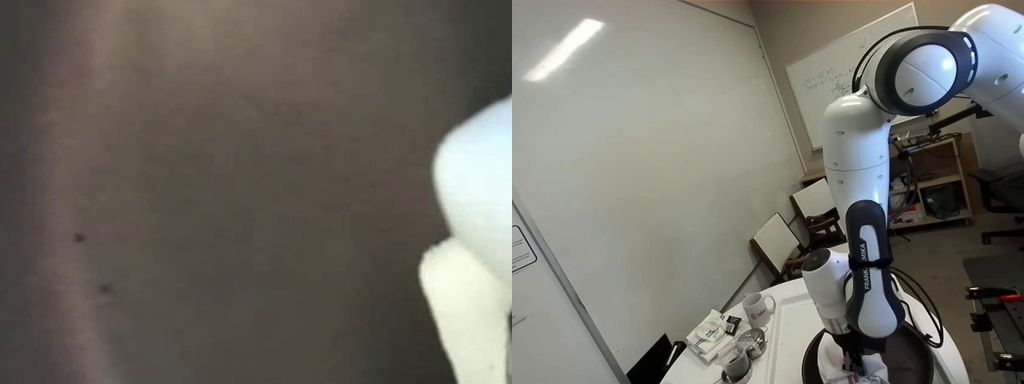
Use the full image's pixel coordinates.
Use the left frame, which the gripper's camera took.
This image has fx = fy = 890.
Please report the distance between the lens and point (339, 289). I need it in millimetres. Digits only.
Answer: 191
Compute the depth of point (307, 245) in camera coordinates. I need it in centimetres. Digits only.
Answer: 19.0
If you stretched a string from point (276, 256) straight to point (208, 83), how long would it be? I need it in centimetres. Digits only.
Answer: 3.8
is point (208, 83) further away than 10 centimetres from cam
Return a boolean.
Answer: True
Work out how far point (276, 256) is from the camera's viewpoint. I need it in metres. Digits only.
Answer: 0.194
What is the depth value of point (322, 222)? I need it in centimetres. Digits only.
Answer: 18.8
